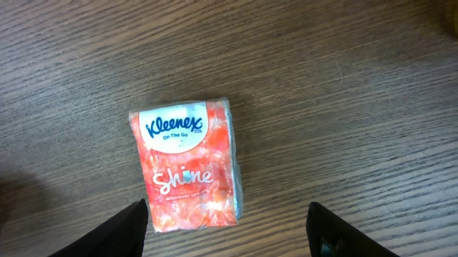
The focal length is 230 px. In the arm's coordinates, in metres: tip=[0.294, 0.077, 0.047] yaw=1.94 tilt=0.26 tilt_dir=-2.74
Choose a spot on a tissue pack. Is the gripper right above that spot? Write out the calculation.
Tissue pack: pixel (187, 168)
Where the gripper would land: (227, 180)
Gap right in the picture: about -0.022 m
Gap up in the picture: about 0.007 m
Picture right, in the arm's axes = (cos(yaw), sin(yaw)) = (cos(1.94), sin(1.94)) = (-0.361, 0.933)
Picture up, in the arm's axes = (-sin(yaw), cos(yaw)) = (-0.933, -0.361)
Move = gap right * picture right + gap up * picture up = -0.022 * (-0.361, 0.933) + 0.007 * (-0.933, -0.361) = (0.001, -0.023) m
Target = tip + move = (0.294, 0.077) + (0.001, -0.023) = (0.295, 0.054) m
Length of the move = sqrt(0.001^2 + (-0.023)^2) = 0.023 m
Lined up (within 0.02 m)? 0.023 >= 0.02, so no
